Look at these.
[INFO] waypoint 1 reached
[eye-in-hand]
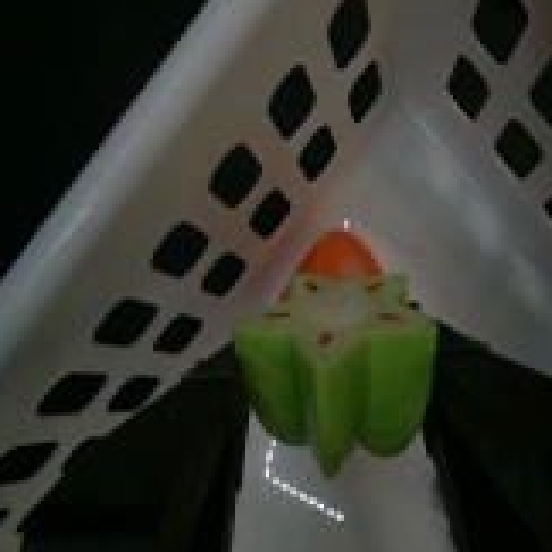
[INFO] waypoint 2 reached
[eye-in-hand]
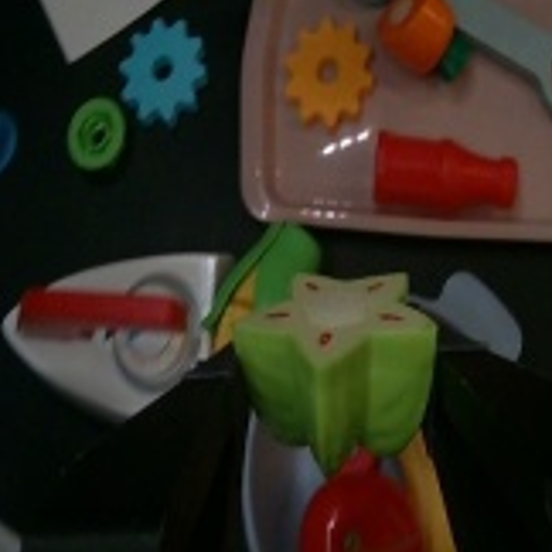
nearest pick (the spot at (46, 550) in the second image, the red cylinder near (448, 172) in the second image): spot at (46, 550) in the second image
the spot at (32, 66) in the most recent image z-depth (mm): 352
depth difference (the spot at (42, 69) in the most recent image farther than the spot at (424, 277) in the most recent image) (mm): 63
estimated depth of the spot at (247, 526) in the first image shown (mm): 248
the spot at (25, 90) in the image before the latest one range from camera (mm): 285
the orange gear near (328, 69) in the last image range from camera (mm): 312
